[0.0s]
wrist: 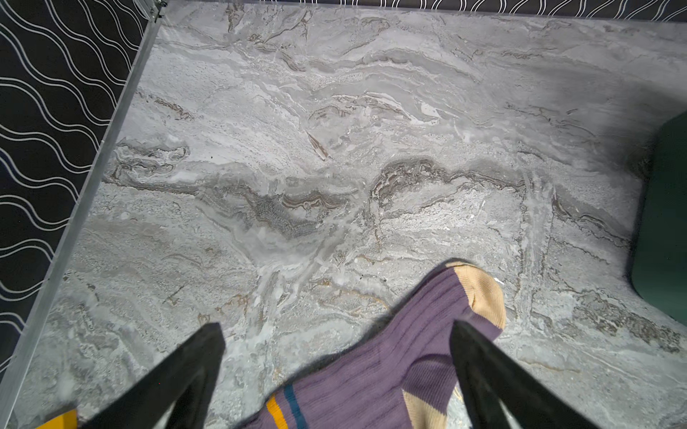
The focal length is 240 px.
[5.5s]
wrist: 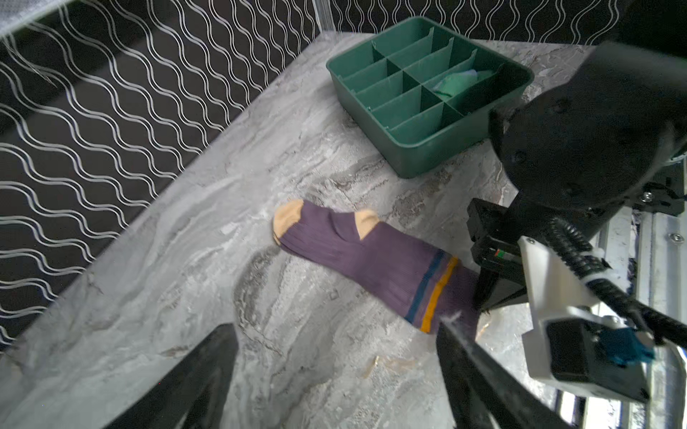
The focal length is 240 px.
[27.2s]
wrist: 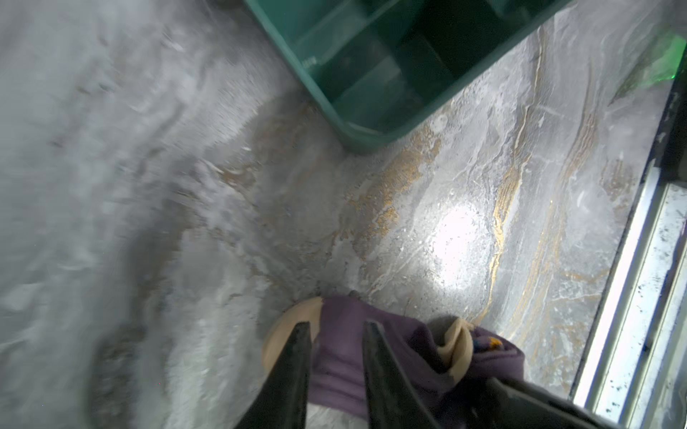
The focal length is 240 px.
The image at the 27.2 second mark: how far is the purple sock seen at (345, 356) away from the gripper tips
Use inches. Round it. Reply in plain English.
5 inches from the fingertips.
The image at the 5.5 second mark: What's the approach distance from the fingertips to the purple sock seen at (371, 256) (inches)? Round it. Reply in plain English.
The purple sock seen at (371, 256): 9 inches.
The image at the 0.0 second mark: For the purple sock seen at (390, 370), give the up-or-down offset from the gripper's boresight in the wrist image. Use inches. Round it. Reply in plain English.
Just 7 inches down.
